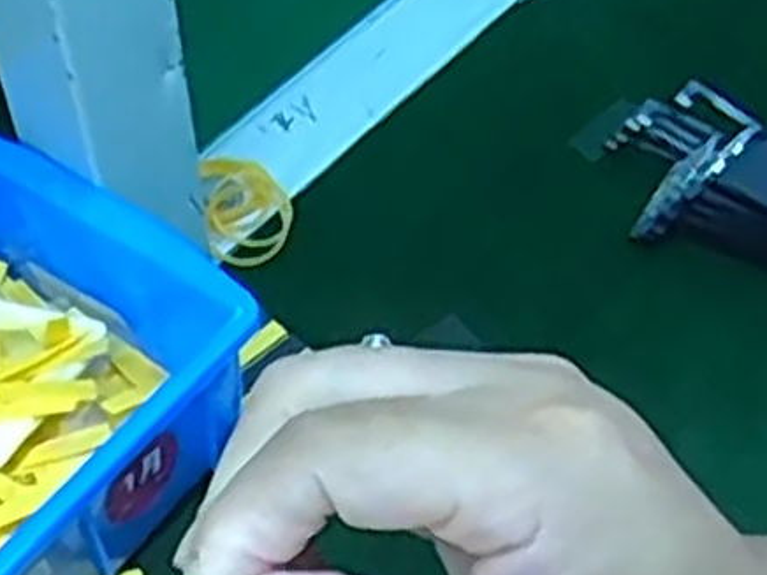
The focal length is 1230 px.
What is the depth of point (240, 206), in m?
0.441
